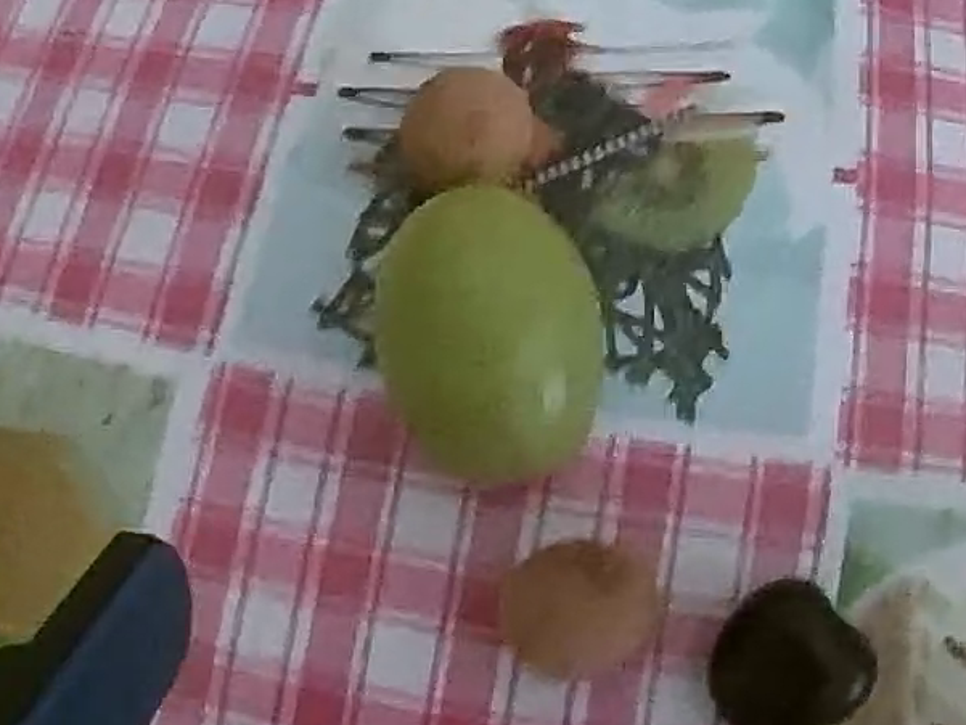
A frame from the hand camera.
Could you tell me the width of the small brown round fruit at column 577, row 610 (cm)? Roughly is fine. Roughly 3cm.
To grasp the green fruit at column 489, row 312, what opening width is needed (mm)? Roughly 37mm.
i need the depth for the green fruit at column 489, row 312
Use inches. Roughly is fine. Roughly 6in.
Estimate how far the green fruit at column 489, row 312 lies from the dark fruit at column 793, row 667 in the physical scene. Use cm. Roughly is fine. Roughly 8cm.
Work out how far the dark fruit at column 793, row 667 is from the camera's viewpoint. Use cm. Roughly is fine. Roughly 15cm.
